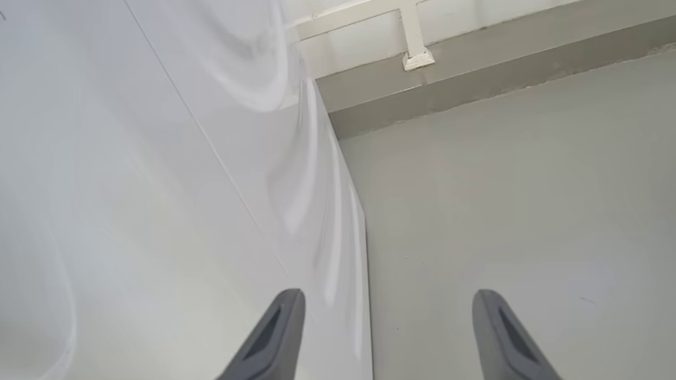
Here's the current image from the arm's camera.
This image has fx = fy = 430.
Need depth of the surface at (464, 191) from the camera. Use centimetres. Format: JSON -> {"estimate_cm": 68.1}
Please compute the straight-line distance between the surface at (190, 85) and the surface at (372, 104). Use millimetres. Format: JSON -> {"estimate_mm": 687}
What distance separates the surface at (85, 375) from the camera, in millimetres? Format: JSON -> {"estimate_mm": 288}
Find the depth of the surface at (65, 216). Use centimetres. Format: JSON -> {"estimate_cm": 20.8}
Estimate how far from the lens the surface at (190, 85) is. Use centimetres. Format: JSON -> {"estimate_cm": 23.2}
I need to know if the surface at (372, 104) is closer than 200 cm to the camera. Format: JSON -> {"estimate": true}
